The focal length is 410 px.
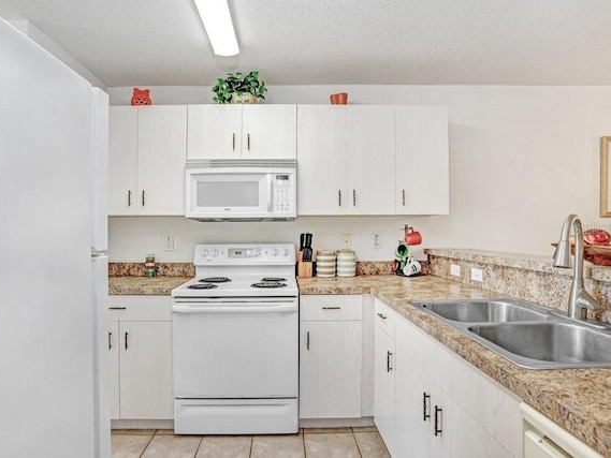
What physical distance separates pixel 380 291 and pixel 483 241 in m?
1.34

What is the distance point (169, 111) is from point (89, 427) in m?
2.29

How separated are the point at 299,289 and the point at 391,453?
3.31 ft

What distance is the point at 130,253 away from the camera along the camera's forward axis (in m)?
3.08

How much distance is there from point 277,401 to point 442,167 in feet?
6.23

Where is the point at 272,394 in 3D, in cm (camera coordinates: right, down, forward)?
(-20, 99, 243)

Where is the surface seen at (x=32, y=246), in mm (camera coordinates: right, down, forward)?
(-473, 30, 690)

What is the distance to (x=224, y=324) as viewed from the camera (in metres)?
2.40

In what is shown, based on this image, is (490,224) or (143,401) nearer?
(143,401)

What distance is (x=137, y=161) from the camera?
9.05 ft

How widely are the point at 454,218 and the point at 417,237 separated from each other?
1.39 ft

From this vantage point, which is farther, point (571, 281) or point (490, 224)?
point (490, 224)

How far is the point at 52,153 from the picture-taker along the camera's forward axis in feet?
2.49

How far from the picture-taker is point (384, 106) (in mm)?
2843

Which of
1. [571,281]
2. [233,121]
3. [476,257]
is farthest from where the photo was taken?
[233,121]

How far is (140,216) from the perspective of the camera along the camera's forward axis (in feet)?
9.32

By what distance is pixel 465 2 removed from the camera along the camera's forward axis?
81.3 inches

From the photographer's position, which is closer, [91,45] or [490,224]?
[91,45]

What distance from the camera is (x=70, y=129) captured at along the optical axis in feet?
2.72

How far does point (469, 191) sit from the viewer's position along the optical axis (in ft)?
10.6

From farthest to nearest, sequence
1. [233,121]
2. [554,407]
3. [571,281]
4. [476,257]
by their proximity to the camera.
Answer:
1. [233,121]
2. [476,257]
3. [571,281]
4. [554,407]

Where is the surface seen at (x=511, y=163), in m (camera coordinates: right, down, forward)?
(1.62, -0.52, 3.25)

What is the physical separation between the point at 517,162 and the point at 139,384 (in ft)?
10.4
